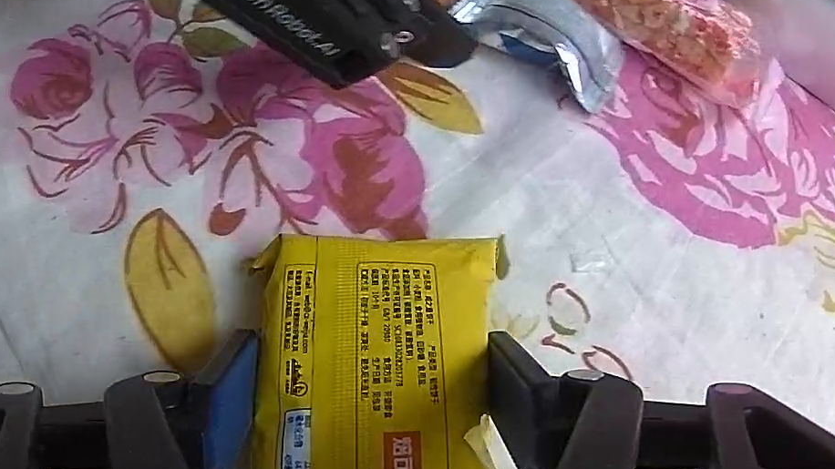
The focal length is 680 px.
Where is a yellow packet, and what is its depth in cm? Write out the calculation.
Location: (375, 381)
Edge pixels: (260, 385), (484, 385)
Span in the image = 484 − 260 = 224 px
Physical span ≈ 4.4 cm
Depth = focal length × physical span / span in the image = 680 × 4.4 / 224 = 13.4 cm
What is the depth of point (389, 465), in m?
0.119
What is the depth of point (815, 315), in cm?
18.5
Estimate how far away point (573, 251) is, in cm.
19.0
